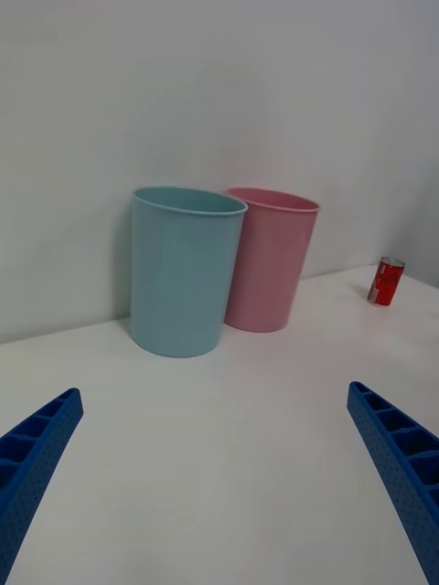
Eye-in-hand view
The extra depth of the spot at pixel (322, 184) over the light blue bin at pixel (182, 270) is 0.31 m.
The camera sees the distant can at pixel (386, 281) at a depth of 0.79 m.
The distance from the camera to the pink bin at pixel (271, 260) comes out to 0.58 m.
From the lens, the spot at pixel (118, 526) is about 0.30 m away.
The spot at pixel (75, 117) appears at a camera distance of 0.46 m.
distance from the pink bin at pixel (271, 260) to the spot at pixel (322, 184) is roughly 0.31 m
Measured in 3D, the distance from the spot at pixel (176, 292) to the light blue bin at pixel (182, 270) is 0.04 m.
